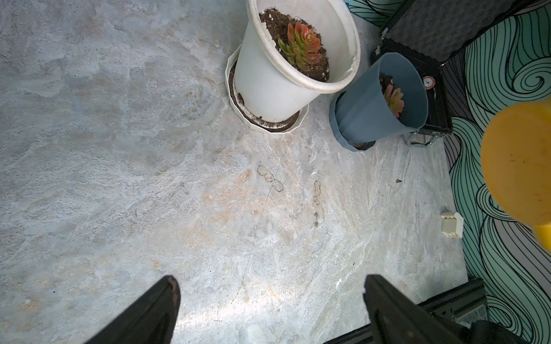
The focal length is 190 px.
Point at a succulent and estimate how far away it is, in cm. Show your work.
Location: (303, 47)
Endpoints: (287, 37), (319, 58)
Size in pixels = √((319 - 287)² + (58 - 37)²) = 38 px
Physical size ≈ 5.4 cm
Depth = focal length · physical size / size in pixels = 190 · 5.4 / 38 = 27.0 cm
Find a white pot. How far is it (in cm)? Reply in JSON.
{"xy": [276, 90], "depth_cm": 25.9}
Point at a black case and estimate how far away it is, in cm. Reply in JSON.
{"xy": [429, 29], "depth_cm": 50.8}
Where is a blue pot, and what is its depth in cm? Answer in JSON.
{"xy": [366, 119], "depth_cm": 35.8}
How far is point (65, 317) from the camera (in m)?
0.209
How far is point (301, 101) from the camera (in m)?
0.283
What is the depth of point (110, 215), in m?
0.240
